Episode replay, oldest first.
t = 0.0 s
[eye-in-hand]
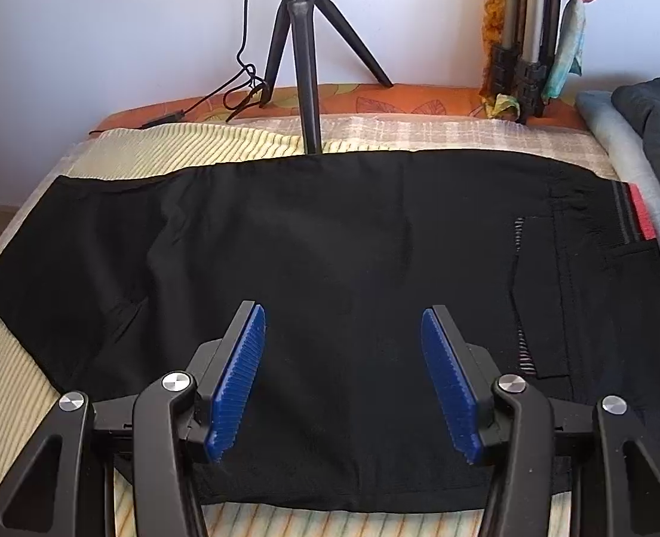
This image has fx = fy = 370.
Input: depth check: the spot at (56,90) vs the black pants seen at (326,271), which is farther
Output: spot at (56,90)
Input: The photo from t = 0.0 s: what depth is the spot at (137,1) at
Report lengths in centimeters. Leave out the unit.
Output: 35.7
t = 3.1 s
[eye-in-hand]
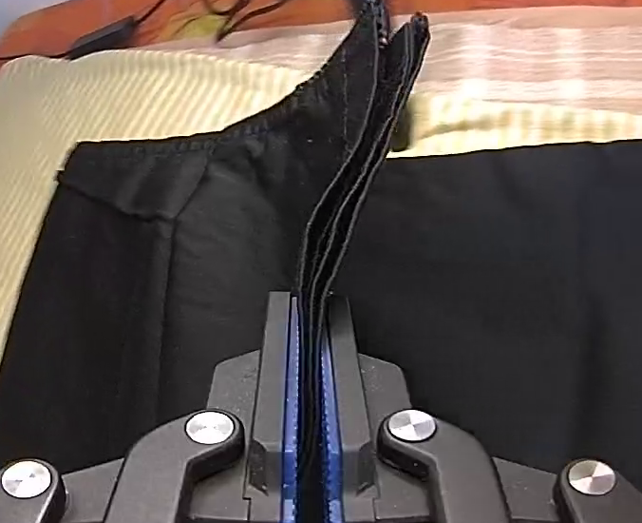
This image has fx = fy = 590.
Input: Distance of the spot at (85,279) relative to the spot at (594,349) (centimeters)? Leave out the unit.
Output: 18.4
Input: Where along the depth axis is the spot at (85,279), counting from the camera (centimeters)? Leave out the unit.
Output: 21.4
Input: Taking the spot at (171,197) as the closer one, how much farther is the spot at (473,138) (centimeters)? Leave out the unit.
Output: 5.0
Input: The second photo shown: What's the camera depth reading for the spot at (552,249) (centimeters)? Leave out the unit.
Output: 20.2
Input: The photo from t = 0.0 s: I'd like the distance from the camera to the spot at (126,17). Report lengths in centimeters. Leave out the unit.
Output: 37.9
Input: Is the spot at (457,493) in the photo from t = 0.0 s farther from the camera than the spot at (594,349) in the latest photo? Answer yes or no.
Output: no
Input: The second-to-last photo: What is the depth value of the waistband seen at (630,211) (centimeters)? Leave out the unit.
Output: 19.2
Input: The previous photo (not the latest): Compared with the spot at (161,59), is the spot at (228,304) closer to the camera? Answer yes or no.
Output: yes
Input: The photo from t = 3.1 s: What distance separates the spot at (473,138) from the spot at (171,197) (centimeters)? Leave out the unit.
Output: 13.0
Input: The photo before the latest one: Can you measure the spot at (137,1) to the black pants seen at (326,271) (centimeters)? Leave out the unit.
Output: 45.6
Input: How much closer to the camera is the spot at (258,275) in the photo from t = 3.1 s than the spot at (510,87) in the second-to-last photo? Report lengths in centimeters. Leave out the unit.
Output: 14.5
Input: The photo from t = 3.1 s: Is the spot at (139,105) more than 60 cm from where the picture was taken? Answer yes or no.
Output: no
